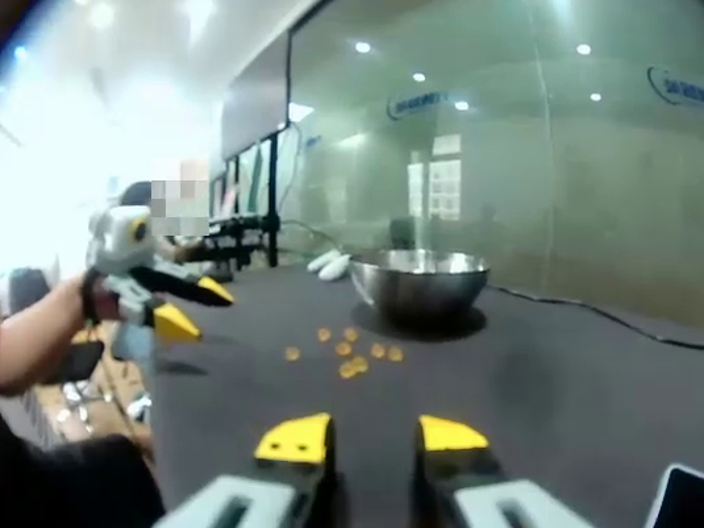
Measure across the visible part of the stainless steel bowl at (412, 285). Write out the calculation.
True size ≈ 15.9 cm
Edges: (355, 286), (483, 286)
Size in the image = 483 - 355 = 128 px
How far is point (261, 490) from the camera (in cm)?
5.1
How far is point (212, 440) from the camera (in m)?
0.153
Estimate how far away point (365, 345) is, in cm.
32.4
